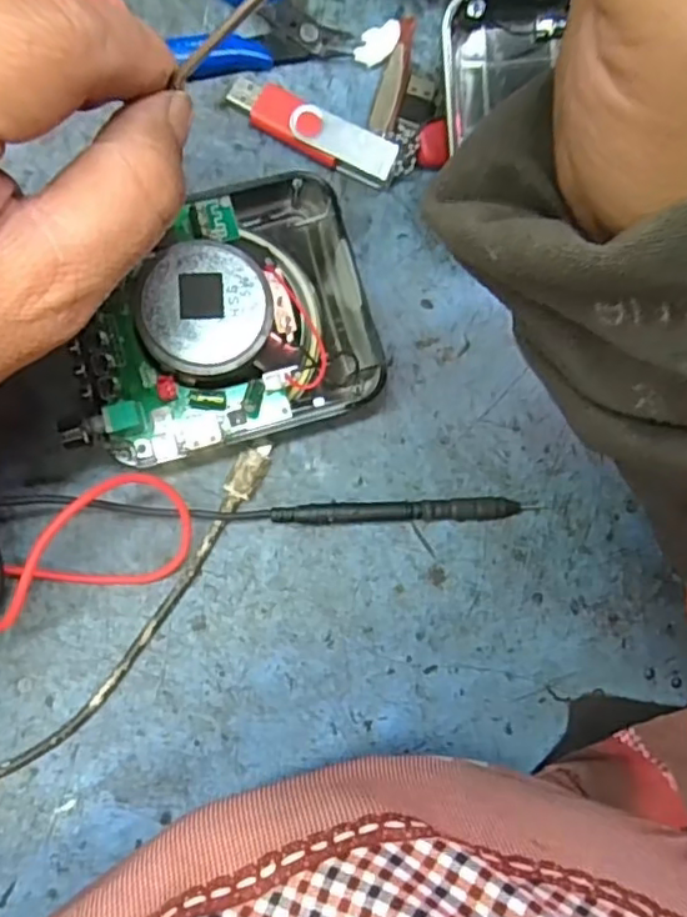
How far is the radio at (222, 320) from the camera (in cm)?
27.9
